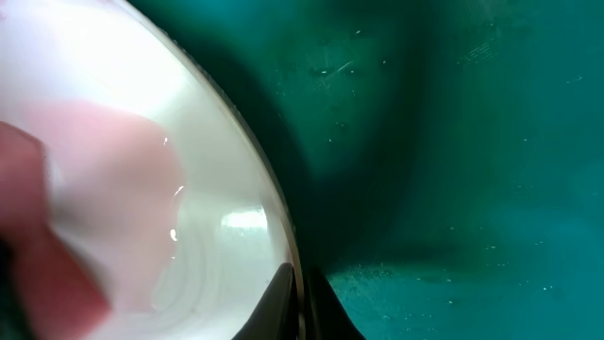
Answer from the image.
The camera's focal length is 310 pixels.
am i left of the white plate at (87, 52)
Return a boolean.
false

If the end effector travels 0.9 cm straight along where it's pointed, does it stop short of the white plate at (87, 52)? Return a boolean.
true

Quick one: in the hand's frame, is the white plate at (87, 52) up or down from the tool line, and how far? Report lengths in centimetres. Tell me briefly.
Roughly 6.5 cm up.

